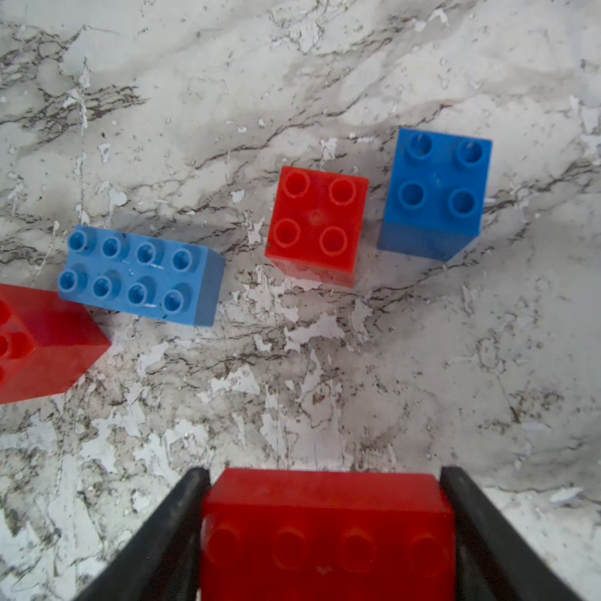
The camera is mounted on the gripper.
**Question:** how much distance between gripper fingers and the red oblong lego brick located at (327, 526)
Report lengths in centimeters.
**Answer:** 3.0

